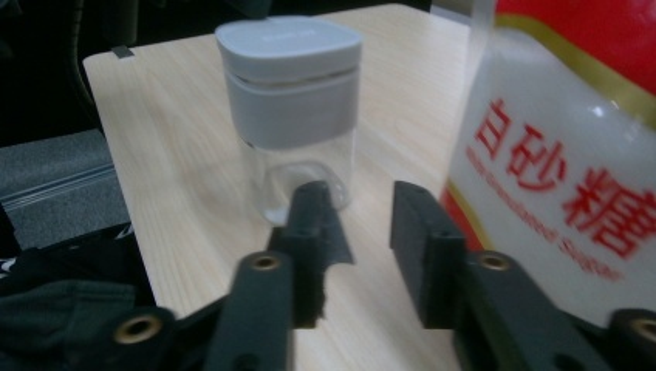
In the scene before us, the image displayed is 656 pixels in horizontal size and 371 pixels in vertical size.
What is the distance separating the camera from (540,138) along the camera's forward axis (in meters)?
0.113

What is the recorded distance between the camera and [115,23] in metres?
0.263

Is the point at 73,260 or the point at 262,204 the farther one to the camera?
the point at 73,260

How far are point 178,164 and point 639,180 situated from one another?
29.5 centimetres

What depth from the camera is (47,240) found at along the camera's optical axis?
1.099 m

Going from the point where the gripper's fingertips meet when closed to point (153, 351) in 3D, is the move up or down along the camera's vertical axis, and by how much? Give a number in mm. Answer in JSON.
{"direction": "down", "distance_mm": 20}

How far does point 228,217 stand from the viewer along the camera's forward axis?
0.245 meters

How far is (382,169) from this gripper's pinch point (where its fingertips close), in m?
0.183

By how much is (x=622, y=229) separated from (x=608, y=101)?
1.47 inches

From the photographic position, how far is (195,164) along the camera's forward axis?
0.293 meters

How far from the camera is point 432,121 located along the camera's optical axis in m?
0.351

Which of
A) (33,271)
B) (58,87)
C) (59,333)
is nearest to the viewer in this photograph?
(59,333)

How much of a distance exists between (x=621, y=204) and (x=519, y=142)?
37 mm

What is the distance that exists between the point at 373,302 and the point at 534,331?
154 millimetres

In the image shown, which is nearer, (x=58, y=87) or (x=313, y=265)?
(x=313, y=265)

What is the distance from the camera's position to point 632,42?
8.6 cm

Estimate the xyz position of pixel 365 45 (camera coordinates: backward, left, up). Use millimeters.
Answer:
(-519, -60, 216)

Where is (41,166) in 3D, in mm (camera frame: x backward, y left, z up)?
(-1386, 1190, 79)

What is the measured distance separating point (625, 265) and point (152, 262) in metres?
0.234

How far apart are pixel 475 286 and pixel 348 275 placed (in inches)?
5.98

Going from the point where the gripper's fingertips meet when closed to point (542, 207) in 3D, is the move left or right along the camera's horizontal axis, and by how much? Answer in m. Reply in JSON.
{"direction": "right", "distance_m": 0.066}

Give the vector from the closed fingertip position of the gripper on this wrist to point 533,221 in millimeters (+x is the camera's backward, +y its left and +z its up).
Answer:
(-8, -65, -7)

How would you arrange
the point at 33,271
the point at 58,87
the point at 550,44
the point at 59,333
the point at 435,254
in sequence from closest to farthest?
the point at 435,254
the point at 550,44
the point at 59,333
the point at 33,271
the point at 58,87

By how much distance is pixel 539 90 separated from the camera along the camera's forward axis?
0.366ft

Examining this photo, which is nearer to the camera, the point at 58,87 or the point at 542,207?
the point at 542,207

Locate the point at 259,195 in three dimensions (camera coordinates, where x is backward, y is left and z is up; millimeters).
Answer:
(-230, 46, -7)

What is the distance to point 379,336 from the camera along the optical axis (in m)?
0.182
